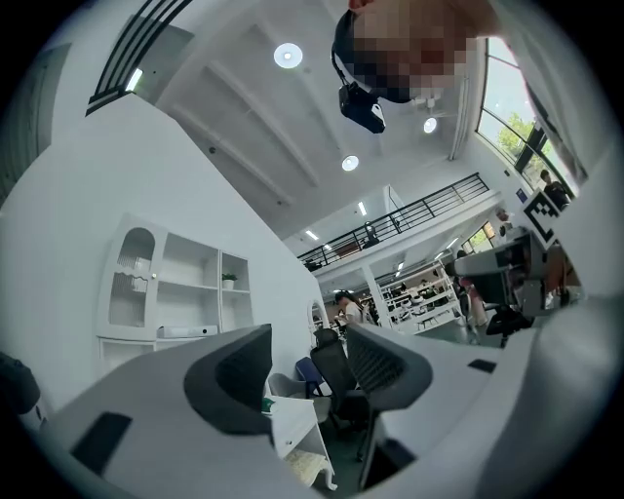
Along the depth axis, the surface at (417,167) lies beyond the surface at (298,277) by 216 centimetres.
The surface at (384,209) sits 604 centimetres from the camera.
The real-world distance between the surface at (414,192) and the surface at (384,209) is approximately 150 centimetres.
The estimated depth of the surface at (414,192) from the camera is 479 centimetres.
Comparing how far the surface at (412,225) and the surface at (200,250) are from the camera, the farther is the surface at (412,225).
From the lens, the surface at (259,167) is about 467 centimetres away.
